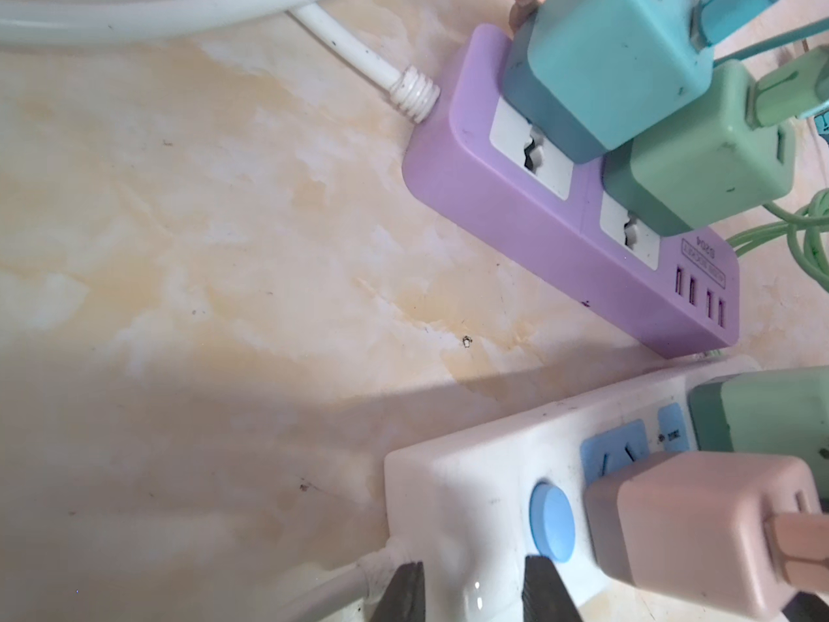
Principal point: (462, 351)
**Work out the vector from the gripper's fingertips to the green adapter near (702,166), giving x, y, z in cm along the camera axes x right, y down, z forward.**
(7.1, -9.9, 4.0)

